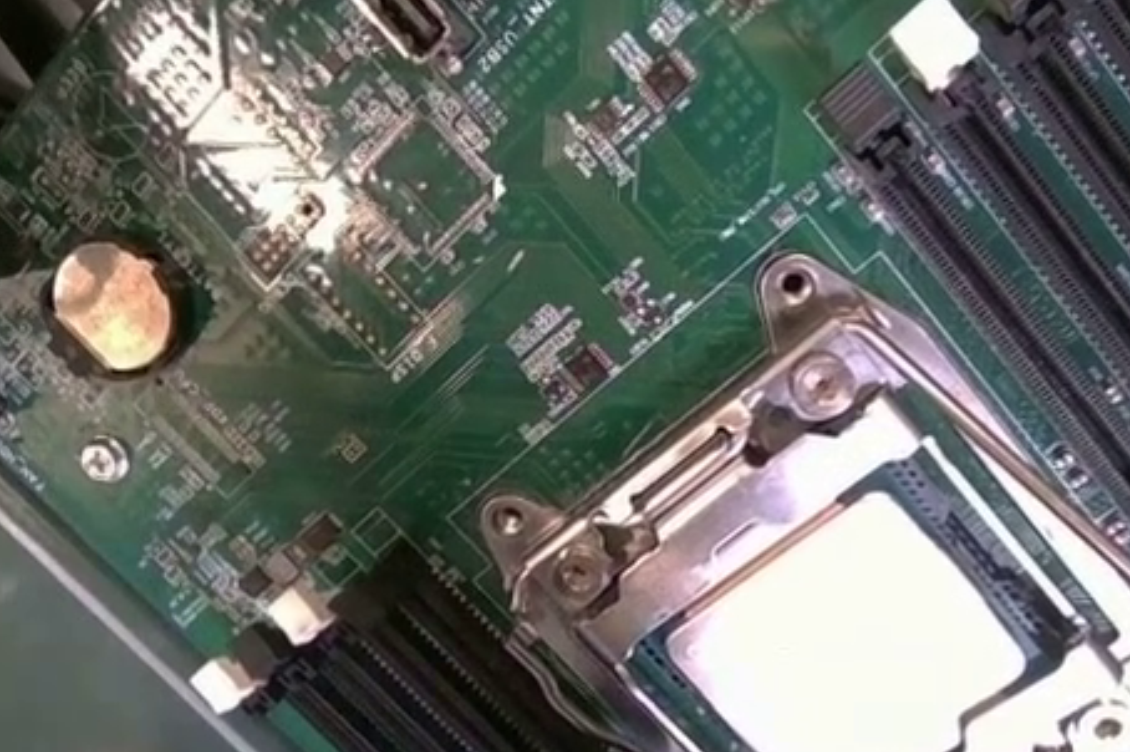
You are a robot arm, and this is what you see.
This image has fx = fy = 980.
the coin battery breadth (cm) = 2.1
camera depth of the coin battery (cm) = 14.9
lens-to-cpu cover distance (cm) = 14.1
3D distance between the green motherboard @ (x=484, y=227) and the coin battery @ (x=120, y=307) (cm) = 5.7
